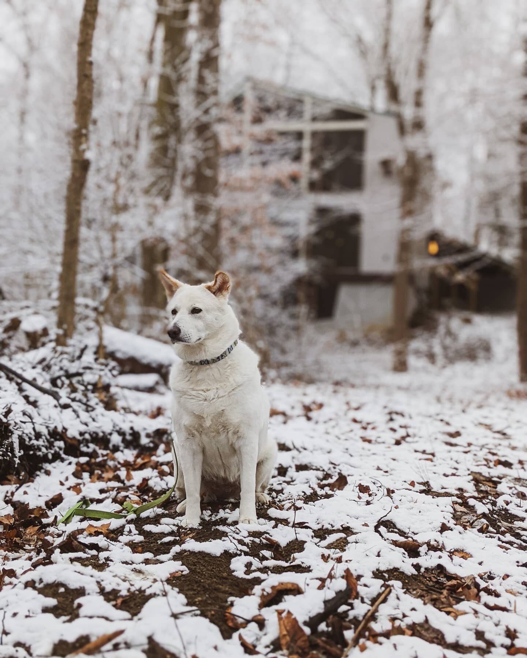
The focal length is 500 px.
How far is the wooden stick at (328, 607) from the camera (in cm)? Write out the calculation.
Endpoints: (308, 627), (350, 588)
True span: about 27.9 cm
Span in the image = sqrt((350 - 308)^2 + (627 - 588)^2) = 57 px
Depth = focal length * true span / span in the image = 500 * 27.9 / 57 = 244.7 cm
